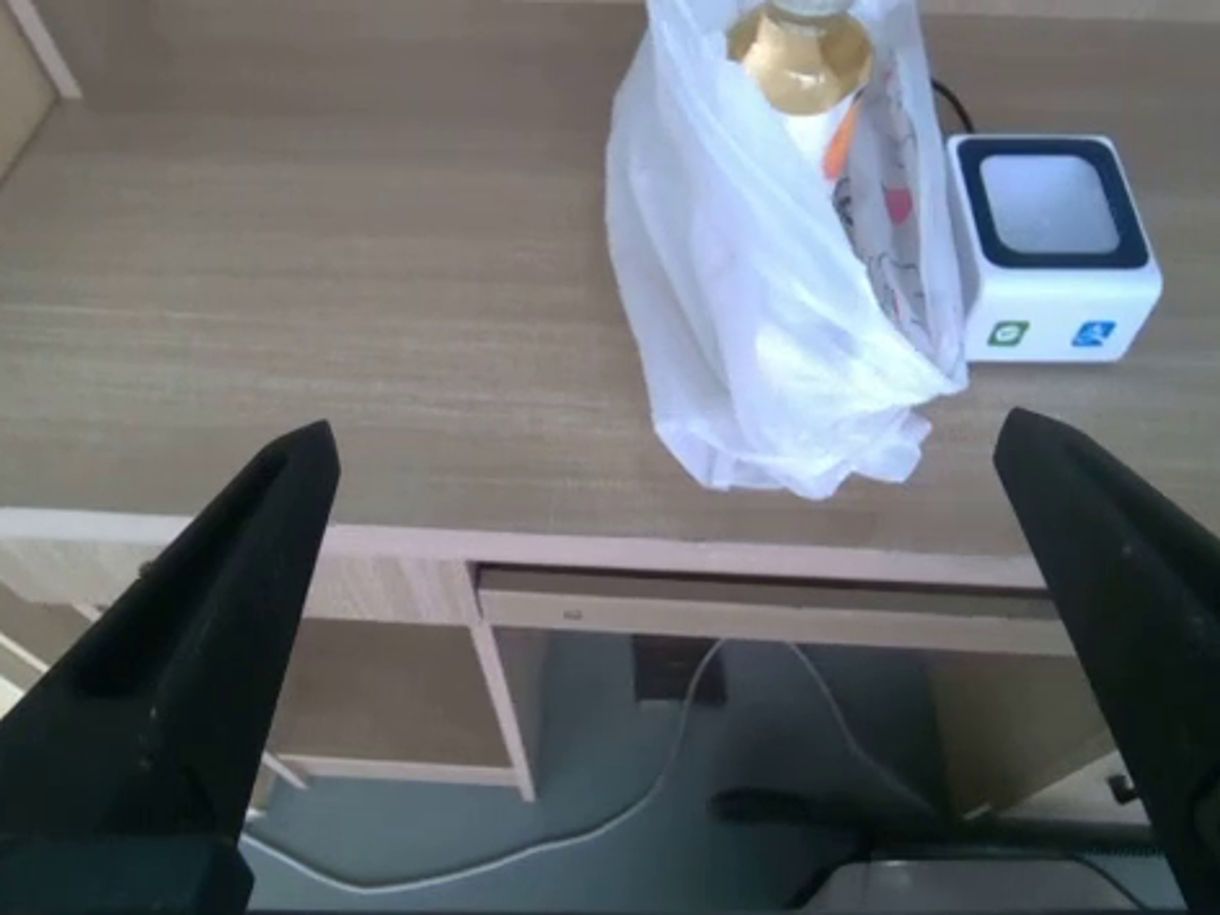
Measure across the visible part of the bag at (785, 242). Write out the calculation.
Real size ~ 16.2 cm
Endpoints: (614, 264), (950, 222)
Size in pixels = sqrt((950 - 614)**2 + (264 - 222)**2) = 339 px
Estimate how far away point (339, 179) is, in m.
0.521
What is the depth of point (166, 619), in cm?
9.1
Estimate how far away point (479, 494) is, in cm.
39.4
